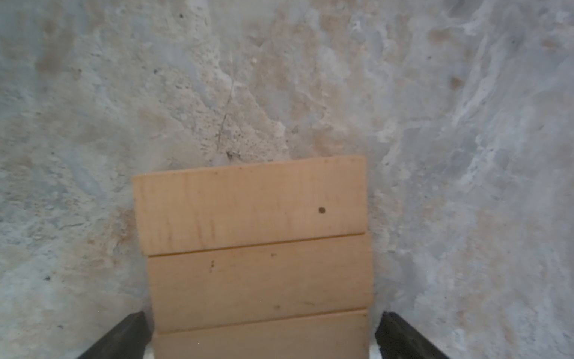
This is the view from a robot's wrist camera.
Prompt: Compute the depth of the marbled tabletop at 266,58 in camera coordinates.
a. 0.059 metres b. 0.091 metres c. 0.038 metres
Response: b

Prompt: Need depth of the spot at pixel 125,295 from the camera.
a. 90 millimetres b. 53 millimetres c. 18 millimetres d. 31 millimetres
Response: a

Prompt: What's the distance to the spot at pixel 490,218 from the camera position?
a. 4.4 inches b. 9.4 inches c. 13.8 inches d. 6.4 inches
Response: a

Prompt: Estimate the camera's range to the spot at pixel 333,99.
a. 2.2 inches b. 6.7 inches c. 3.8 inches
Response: c

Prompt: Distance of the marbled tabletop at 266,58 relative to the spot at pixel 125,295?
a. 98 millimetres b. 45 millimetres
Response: a

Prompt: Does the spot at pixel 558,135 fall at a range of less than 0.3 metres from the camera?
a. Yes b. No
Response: a

